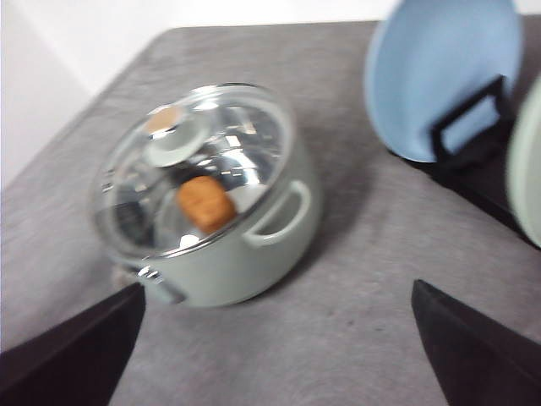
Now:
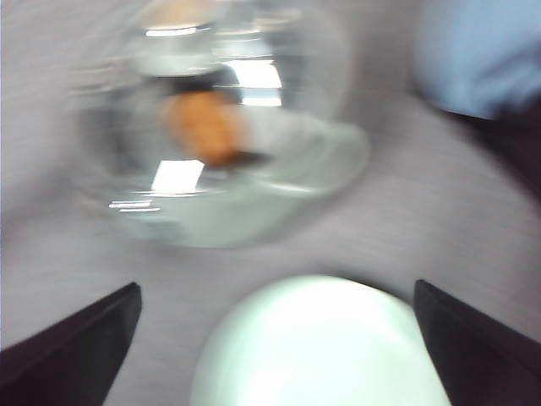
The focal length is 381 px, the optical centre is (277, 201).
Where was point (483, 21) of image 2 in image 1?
[444, 86]
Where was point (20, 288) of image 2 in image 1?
hidden
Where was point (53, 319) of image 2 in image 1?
hidden
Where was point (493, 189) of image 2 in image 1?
[486, 227]
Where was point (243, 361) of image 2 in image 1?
out of view
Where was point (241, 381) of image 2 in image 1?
out of view
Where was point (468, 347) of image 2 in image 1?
on the gripper
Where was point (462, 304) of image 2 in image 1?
on the gripper
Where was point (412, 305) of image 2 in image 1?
on the gripper
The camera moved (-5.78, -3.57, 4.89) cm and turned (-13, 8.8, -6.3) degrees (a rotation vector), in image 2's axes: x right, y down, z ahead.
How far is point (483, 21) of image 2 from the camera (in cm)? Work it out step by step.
In image 1: (444, 86)
Lens distortion: small
With the camera's turn undone = (444, 86) rotated by (13, -8.8, 6.3) degrees = (406, 11)
Shift in x = 406 − 483 = -77 px
Pixels from centre = 406 − 277 = 129 px
Depth = (focal length × move right − pixels from centre × move ahead) ÷ shift = (381 × (-5.78) − 129 × 4.89) ÷ (-77) = (-2202.18 − 630.81) ÷ (-77) = -2832.99 ÷ (-77) = 36.8 cm
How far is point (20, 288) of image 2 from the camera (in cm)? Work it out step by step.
In image 1: hidden, so can't triangulate
Estimated depth ≈ 41.7 cm
